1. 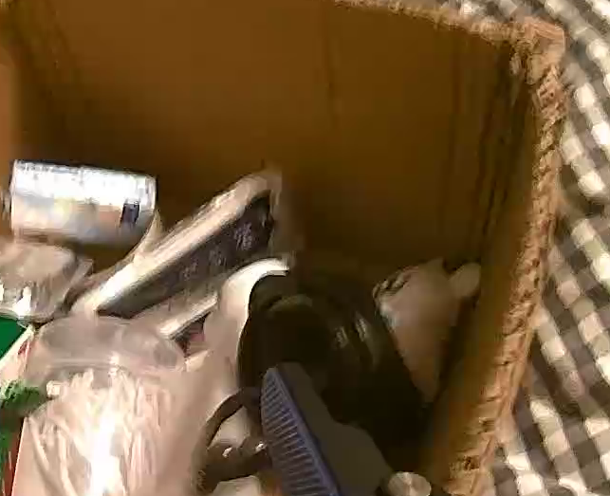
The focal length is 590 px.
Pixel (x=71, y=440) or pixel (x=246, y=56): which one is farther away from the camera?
pixel (x=246, y=56)
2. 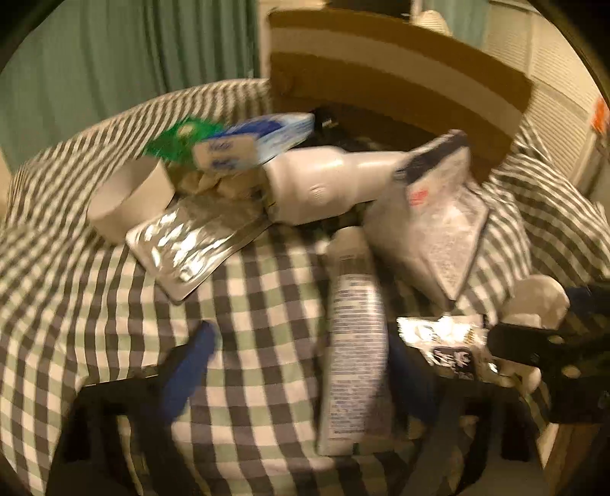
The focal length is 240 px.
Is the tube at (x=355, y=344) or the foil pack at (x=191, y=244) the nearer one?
tube
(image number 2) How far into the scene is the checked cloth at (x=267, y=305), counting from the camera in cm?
12.0
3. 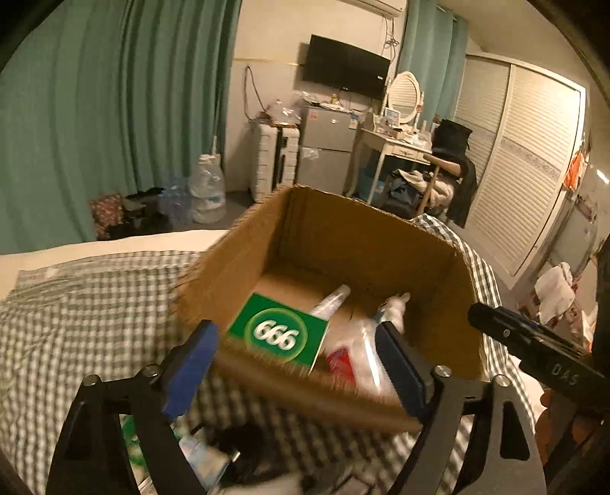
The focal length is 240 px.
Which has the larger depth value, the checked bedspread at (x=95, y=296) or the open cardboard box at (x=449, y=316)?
checked bedspread
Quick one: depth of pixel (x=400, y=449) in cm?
20.1
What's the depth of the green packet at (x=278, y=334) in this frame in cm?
22.5
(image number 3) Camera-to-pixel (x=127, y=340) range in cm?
25.6
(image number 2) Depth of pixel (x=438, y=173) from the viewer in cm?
11.4
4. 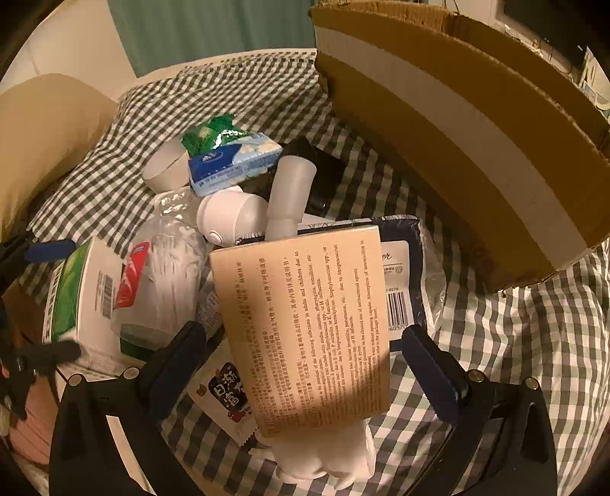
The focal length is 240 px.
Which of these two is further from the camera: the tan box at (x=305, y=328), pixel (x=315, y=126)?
pixel (x=315, y=126)
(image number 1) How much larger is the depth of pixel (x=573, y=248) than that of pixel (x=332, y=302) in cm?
5.4
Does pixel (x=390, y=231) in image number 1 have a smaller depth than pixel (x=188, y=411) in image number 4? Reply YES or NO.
NO
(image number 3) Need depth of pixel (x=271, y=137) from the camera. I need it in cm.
137.3
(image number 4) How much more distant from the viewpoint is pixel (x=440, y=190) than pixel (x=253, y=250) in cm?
5.3
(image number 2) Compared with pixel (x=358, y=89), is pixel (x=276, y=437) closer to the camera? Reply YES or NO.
YES
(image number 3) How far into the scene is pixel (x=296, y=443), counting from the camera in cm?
21.1
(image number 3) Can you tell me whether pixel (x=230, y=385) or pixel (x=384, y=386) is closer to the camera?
pixel (x=384, y=386)
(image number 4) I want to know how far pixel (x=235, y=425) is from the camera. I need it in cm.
12.7
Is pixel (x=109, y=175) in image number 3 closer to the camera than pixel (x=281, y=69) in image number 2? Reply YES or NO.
NO
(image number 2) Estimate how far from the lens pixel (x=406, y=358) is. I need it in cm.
8.1
